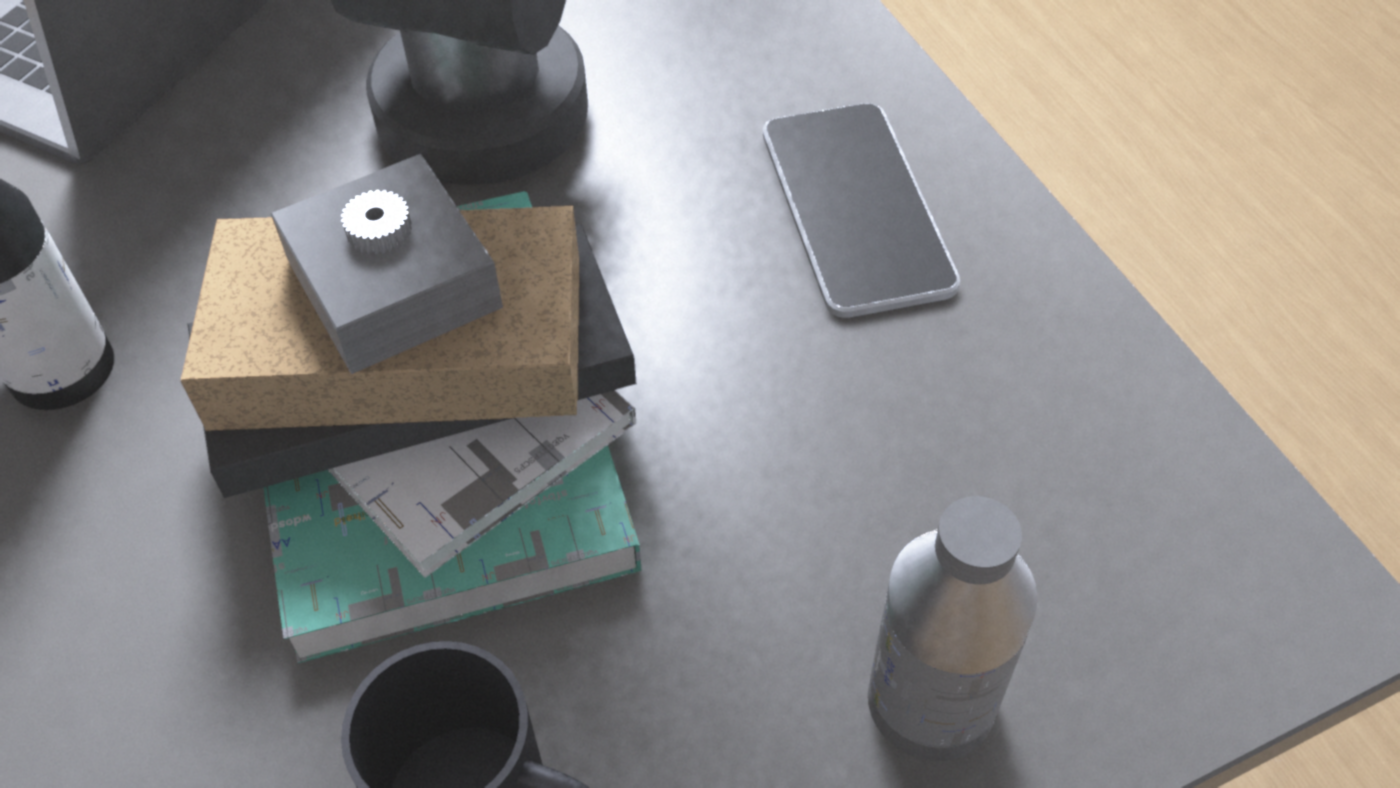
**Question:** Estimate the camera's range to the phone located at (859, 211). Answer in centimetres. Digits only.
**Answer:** 79.4

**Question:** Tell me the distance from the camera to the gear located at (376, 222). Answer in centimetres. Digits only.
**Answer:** 60.6

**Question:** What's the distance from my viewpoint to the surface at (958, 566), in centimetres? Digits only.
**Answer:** 50.3

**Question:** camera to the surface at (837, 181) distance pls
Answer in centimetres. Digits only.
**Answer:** 80.8

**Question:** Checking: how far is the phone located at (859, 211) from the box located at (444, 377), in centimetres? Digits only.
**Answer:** 28.8

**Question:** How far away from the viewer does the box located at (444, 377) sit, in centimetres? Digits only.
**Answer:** 61.5

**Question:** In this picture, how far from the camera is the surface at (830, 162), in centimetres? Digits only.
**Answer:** 81.8

